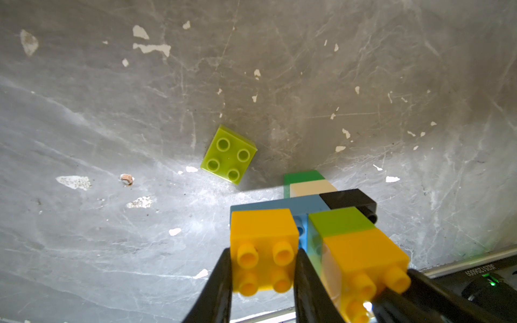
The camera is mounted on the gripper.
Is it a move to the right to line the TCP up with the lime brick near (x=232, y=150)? Nope.
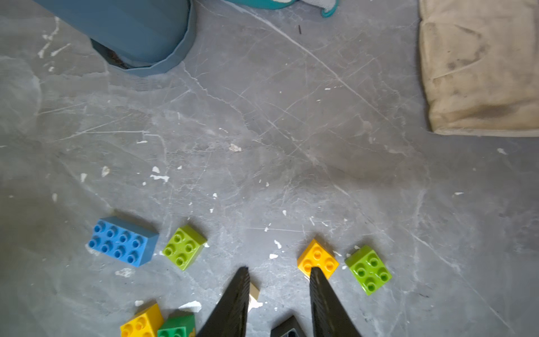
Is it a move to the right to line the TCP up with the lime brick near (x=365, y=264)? Yep.
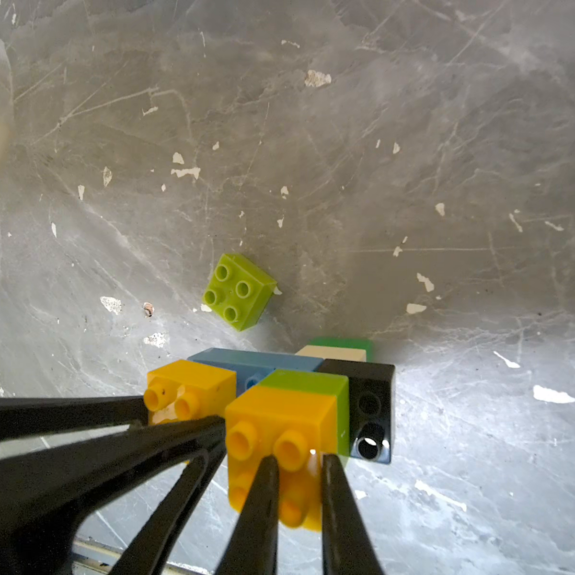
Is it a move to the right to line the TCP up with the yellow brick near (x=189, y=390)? Nope.
